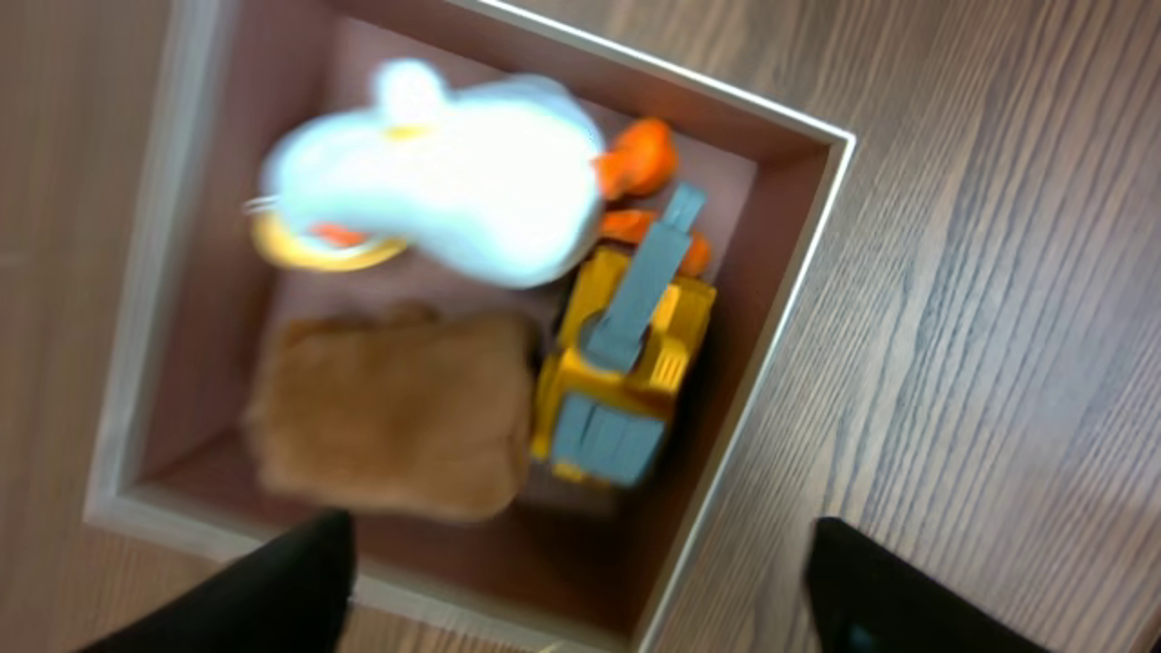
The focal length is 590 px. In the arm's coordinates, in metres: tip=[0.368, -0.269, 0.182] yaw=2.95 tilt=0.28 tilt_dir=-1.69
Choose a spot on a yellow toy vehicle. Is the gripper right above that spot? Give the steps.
Yellow toy vehicle: at (635, 323)
Where the gripper would land: (589, 369)
Gap right in the picture ≈ 0.015 m
Gap up in the picture ≈ 0.017 m
Picture right, in the arm's axes = (cos(yaw), sin(yaw)) = (cos(2.95), sin(2.95)) = (-0.982, 0.190)
Picture up, in the arm's axes = (-sin(yaw), cos(yaw)) = (-0.190, -0.982)
Move = gap right · picture right + gap up · picture up = 0.015 · (-0.982, 0.190) + 0.017 · (-0.190, -0.982) = (-0.018, -0.014) m
Goal = tip + move = (0.368, -0.269) + (-0.018, -0.014) = (0.350, -0.283) m
Length of the move = √((-0.018)² + (-0.014)²) = 0.023 m
Lined up (within 0.02 m)? 0.023 ≥ 0.02, so no
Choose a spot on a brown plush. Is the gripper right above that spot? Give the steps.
Brown plush: at (389, 416)
Where the gripper would land: (589, 369)
Gap right in the picture ≈ -0.069 m
Gap up in the picture ≈ -0.016 m
Picture right, in the arm's axes = (cos(yaw), sin(yaw)) = (cos(2.95), sin(2.95)) = (-0.982, 0.190)
Picture up, in the arm's axes = (-sin(yaw), cos(yaw)) = (-0.190, -0.982)
Move = gap right · picture right + gap up · picture up = -0.069 · (-0.982, 0.190) + (-0.016) · (-0.190, -0.982) = (0.071, 0.003) m
Goal = tip + move = (0.368, -0.269) + (0.071, 0.003) = (0.439, -0.266) m
Length of the move = √(0.071² + 0.003²) = 0.071 m
Lined up (within 0.02 m)? 0.071 ≥ 0.02, so no
